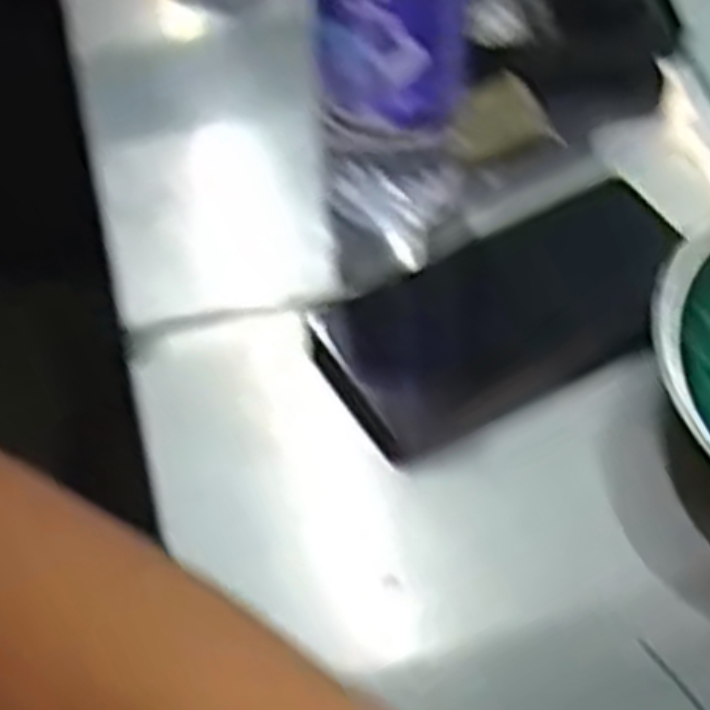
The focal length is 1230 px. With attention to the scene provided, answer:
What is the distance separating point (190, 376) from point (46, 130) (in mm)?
384

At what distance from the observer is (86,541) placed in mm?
381

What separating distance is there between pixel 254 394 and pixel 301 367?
0.075ft

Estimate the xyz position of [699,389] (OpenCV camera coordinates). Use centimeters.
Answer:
(13.9, 1.4, 49.0)

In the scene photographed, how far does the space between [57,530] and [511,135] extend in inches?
12.34

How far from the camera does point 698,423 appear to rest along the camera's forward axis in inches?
19.12

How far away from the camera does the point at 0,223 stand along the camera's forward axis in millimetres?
912

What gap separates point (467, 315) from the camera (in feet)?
1.721

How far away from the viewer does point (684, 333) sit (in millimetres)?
495

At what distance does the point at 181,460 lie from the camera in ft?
1.702

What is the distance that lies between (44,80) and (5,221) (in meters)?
0.142

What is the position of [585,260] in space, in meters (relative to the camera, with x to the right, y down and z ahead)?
(0.097, -0.039, 0.519)

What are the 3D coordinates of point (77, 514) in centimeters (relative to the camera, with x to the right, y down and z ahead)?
(-8.4, 4.9, 38.1)

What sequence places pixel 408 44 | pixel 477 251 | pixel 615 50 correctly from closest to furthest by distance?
pixel 408 44 → pixel 477 251 → pixel 615 50

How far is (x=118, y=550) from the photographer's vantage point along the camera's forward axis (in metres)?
0.382

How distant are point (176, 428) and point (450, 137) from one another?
0.617 feet

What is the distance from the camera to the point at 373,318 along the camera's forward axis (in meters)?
0.529

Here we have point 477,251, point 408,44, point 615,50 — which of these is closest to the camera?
point 408,44

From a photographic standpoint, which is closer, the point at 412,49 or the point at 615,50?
the point at 412,49

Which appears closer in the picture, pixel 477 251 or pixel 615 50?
pixel 477 251

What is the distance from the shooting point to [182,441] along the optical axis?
1.701ft

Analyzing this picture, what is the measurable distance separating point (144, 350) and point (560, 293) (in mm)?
174
